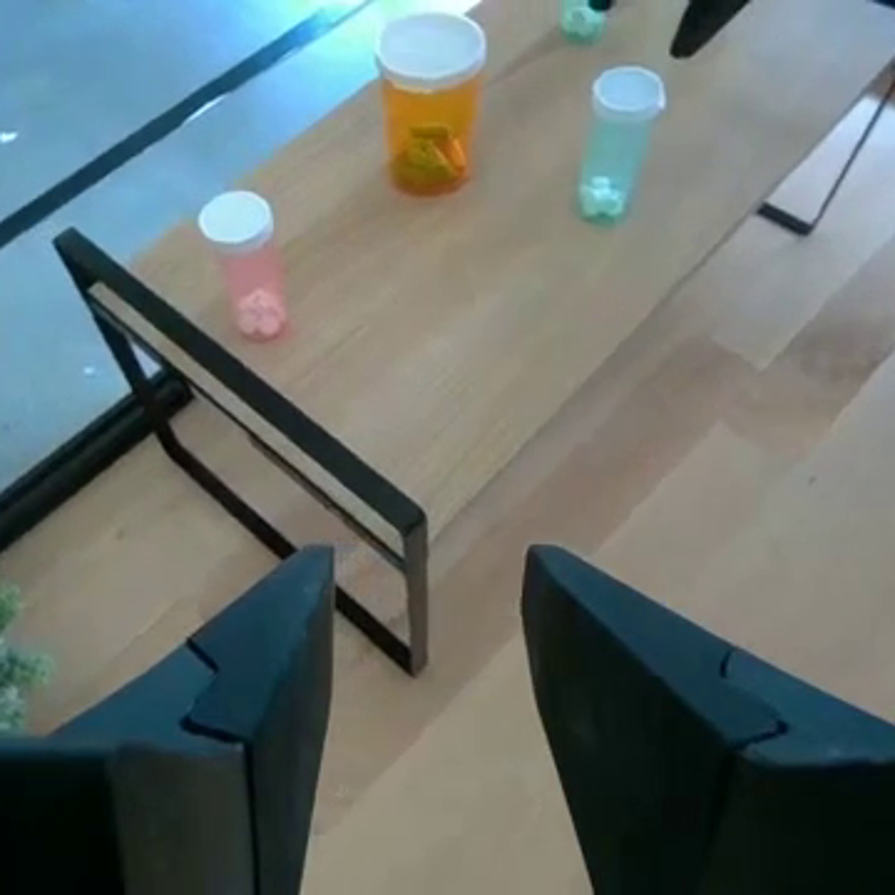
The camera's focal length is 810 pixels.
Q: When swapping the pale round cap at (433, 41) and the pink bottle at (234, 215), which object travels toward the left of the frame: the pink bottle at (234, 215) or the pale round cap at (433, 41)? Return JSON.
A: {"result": "the pale round cap"}
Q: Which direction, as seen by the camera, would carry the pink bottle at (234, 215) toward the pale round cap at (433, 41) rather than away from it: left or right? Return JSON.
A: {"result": "right"}
